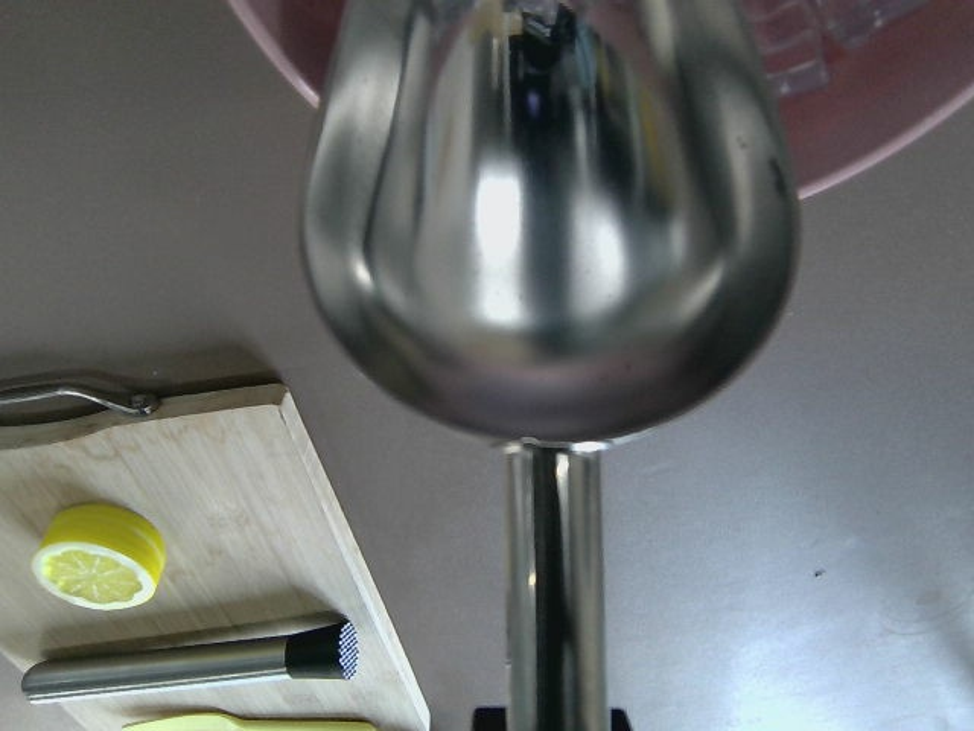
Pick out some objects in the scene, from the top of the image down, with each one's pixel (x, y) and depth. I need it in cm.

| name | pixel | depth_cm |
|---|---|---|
| wooden cutting board | [248, 513] | 35.7 |
| yellow lemon half | [96, 556] | 34.0 |
| metal muddler | [329, 652] | 39.9 |

